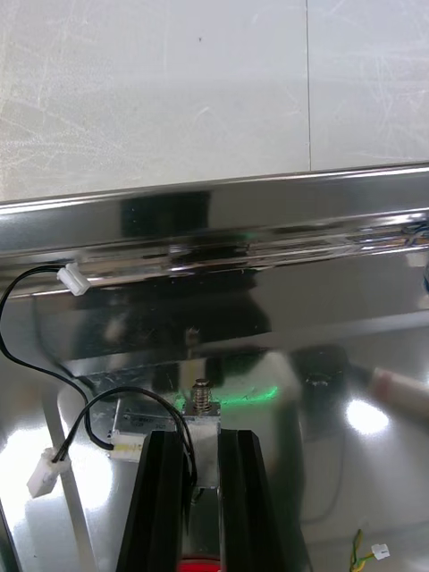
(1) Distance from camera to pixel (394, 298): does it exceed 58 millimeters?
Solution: Yes
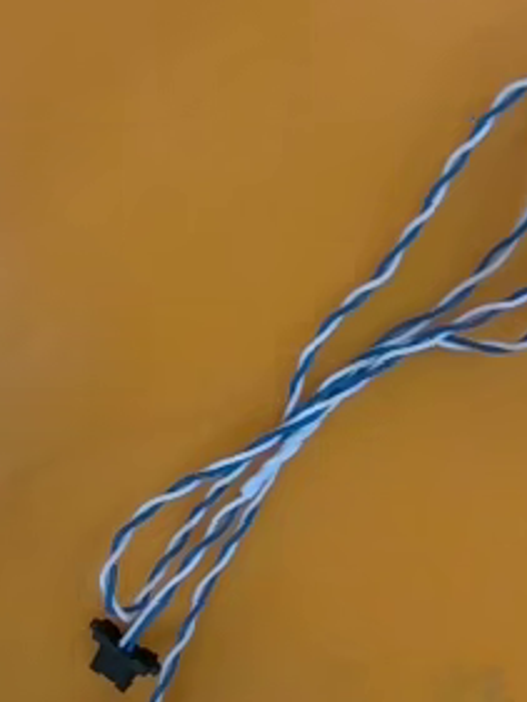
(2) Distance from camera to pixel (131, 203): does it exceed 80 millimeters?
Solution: Yes
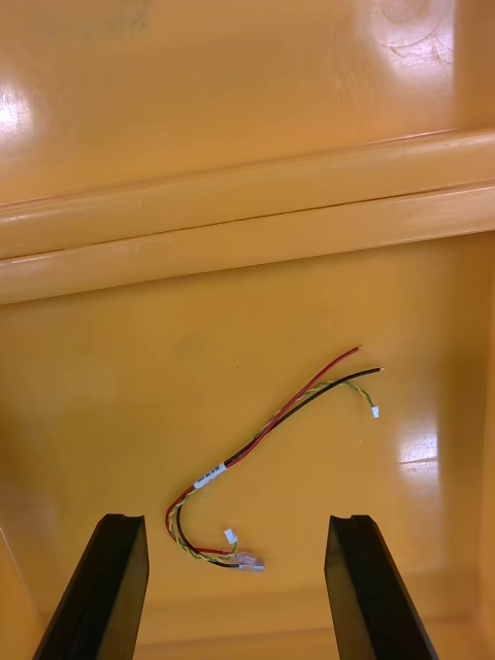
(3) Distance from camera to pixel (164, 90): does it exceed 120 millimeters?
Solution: Yes
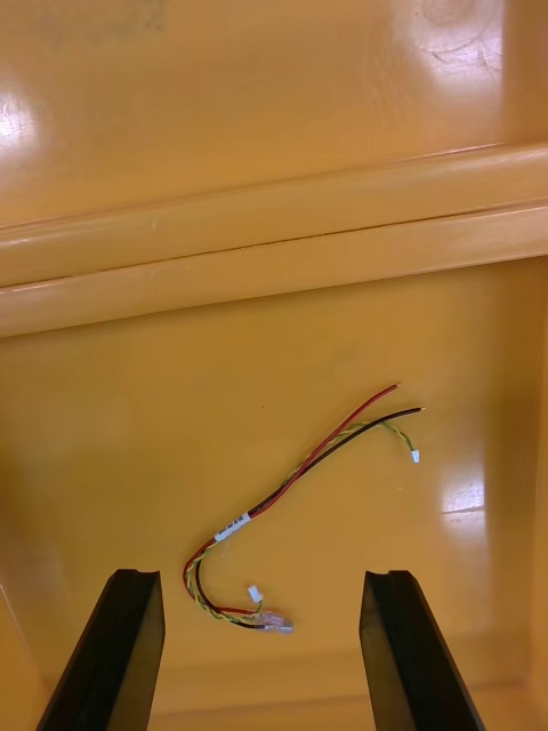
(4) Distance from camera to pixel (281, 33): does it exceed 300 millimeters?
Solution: No
